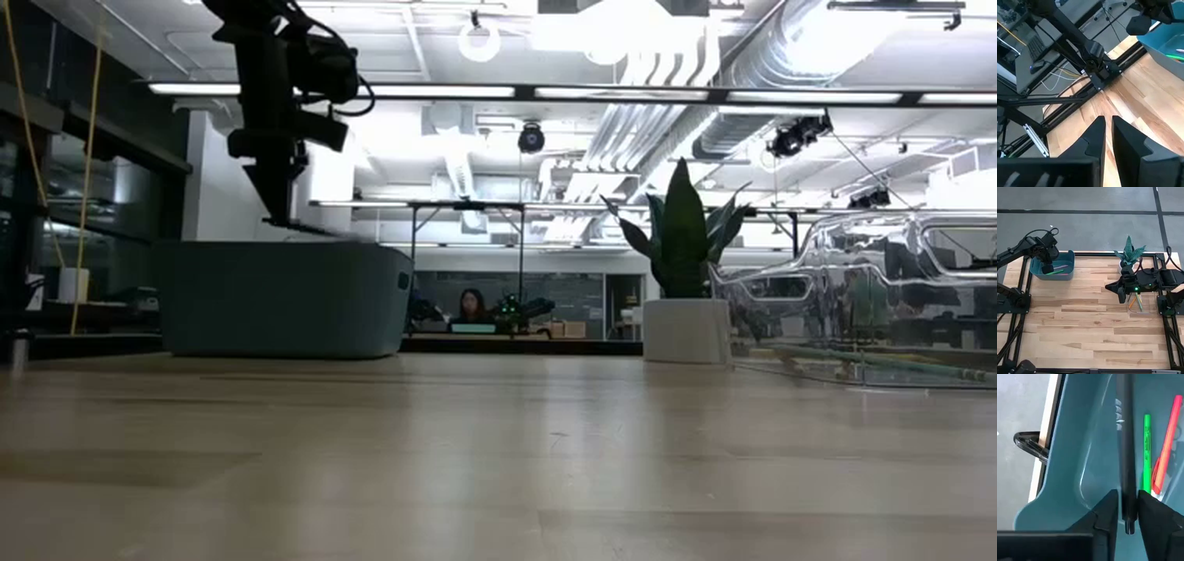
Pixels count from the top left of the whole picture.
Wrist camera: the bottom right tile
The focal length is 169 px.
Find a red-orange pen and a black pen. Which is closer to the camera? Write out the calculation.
Red-orange pen: pixel (1168, 439), depth ≈ 23.6 cm
Black pen: pixel (1126, 452), depth ≈ 9.7 cm
Depths: 9.7 < 23.6
Closer to the camera: black pen
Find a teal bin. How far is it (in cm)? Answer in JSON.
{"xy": [1077, 456], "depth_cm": 26.3}
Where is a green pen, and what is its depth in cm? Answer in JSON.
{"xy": [1146, 452], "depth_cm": 24.5}
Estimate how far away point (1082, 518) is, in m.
0.068
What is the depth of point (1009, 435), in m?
1.367
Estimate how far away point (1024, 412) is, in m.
1.284
